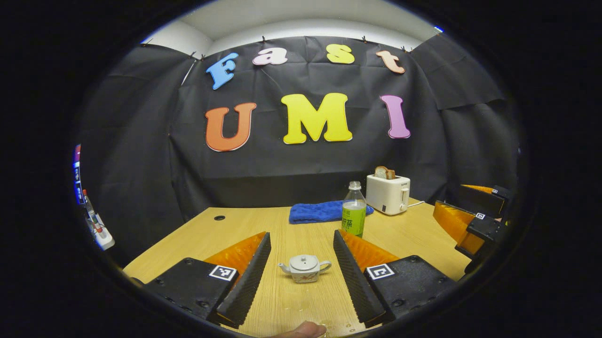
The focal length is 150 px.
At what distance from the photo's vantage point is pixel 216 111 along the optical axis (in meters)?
0.693

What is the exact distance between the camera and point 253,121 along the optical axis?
71.6 centimetres

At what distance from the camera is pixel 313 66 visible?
0.688 m

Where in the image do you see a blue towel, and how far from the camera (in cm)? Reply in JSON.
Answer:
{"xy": [316, 211], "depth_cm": 58.1}

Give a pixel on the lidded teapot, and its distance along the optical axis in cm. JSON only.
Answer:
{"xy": [304, 268], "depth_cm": 21.6}

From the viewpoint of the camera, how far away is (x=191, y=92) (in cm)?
64.1

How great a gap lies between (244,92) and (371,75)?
0.788 meters

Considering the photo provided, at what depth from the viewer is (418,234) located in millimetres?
317

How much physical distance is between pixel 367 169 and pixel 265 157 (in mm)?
508

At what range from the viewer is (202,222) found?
1.691 feet

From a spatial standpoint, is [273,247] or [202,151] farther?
[202,151]

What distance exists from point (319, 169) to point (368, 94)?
57.7 centimetres

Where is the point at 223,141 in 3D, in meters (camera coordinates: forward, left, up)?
(0.700, 0.402, 0.185)

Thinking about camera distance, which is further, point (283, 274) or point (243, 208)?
point (243, 208)

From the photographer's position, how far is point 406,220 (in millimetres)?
427

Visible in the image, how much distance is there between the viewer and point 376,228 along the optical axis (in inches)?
16.74

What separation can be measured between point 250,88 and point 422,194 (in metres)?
1.235

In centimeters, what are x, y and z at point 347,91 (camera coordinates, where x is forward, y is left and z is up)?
(69.1, -26.4, 50.9)

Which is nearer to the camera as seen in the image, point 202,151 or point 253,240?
point 253,240
